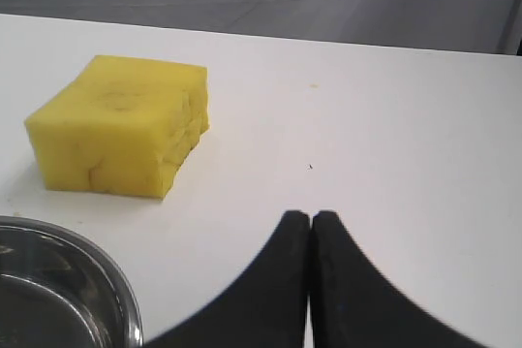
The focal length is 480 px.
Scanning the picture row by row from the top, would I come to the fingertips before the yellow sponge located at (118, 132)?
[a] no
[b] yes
a
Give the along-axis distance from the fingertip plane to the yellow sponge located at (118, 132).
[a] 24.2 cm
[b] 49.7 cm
a
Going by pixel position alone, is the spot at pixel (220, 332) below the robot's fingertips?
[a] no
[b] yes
b
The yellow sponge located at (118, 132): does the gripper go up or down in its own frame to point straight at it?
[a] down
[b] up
a
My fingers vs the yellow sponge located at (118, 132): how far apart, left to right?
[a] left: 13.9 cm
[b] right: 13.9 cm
a
